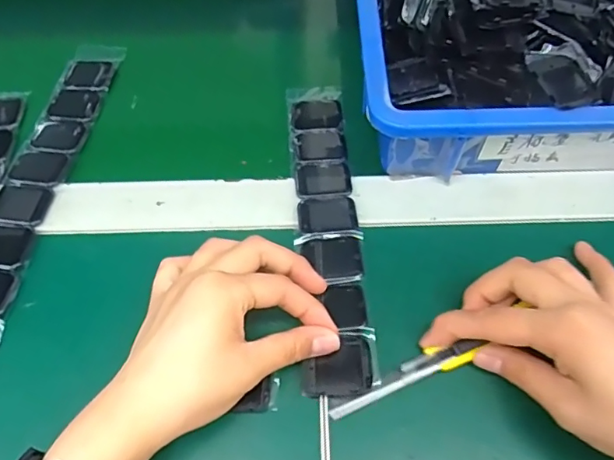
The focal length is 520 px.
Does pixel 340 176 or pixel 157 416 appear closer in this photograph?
pixel 157 416

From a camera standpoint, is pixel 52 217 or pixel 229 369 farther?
pixel 52 217

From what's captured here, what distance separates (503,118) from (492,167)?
6.0 cm

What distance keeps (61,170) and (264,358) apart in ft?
0.719

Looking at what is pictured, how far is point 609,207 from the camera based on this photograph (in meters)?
0.357

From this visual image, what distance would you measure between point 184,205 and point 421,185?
167 mm

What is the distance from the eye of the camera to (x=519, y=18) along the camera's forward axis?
0.328 metres

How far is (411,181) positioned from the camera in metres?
0.373

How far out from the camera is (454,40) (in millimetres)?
335

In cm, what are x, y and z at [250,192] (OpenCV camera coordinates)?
(-4.0, -2.7, 37.0)

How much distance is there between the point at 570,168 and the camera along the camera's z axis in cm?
36.6

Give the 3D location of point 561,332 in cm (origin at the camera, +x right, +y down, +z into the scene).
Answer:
(12.4, 5.0, 25.4)

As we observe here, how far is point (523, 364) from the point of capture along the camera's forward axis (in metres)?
0.281

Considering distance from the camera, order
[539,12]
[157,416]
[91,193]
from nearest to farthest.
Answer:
1. [157,416]
2. [539,12]
3. [91,193]

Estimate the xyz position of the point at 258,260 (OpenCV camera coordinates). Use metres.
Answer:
(-0.029, 0.018, 0.310)

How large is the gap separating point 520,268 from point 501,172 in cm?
10.2

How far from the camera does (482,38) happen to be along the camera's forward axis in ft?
1.082

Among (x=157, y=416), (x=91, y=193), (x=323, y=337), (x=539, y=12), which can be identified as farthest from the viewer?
(x=91, y=193)

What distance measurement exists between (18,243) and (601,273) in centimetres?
37.0

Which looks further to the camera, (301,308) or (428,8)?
(428,8)

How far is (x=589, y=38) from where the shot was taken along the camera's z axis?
33.6cm

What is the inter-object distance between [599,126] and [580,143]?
0.036 m

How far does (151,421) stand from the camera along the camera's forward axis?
0.804 ft
